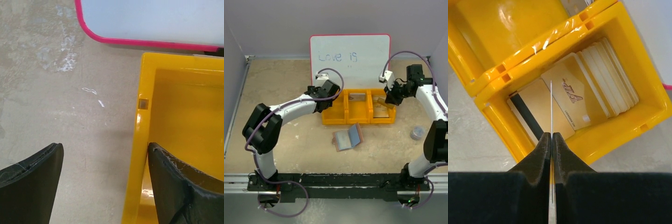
**Question:** camera to the credit card located at (551, 107) distance pls
Reply in plain English.
**Answer:** The credit card located at (551, 107) sits 26.1 centimetres from the camera.

**Question:** Which of these two is further from the camera: the point at (643, 14), the point at (502, 35)? Reply in plain English.
**Answer:** Between the point at (643, 14) and the point at (502, 35), the greater distance from the camera belongs to the point at (502, 35).

**Question:** How far is the point at (526, 65) from where the picture was taken? Reply in plain English.
**Answer:** Relative to the camera, the point at (526, 65) sits at a depth of 18.9 centimetres.

**Question:** Are the camera and the point at (624, 110) less than 20 centimetres apart? Write 1 for yes and 0 for no.
**Answer:** 0

